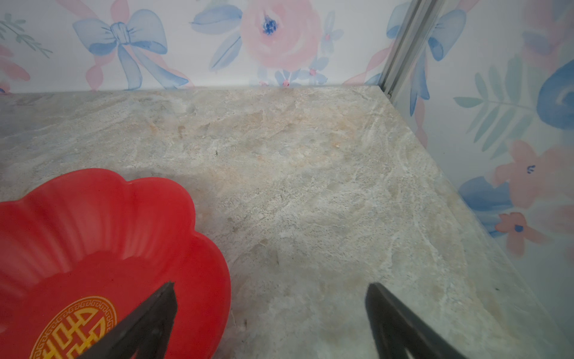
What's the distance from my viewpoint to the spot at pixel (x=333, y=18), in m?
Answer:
approx. 0.349 m
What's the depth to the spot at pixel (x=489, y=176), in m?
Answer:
approx. 0.266 m
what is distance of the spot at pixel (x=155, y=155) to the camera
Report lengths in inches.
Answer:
approx. 11.1 in
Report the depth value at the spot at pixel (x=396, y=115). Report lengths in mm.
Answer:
approx. 351 mm
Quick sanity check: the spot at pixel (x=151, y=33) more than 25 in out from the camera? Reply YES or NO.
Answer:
NO
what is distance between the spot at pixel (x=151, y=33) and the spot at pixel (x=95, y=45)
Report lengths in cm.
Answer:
approx. 10.1 cm
